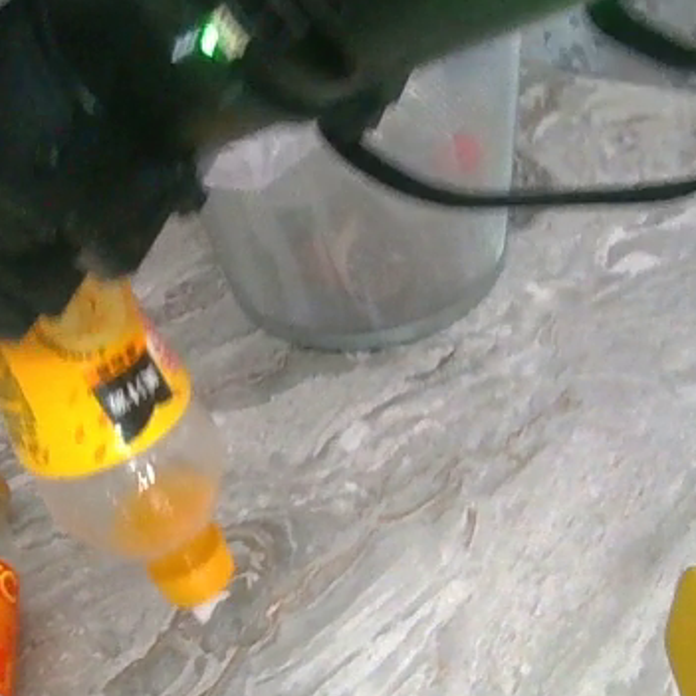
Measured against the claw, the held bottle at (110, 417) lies left.
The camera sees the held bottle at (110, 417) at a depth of 0.231 metres.
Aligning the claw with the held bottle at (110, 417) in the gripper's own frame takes 0.049 metres left and 0.054 metres down.
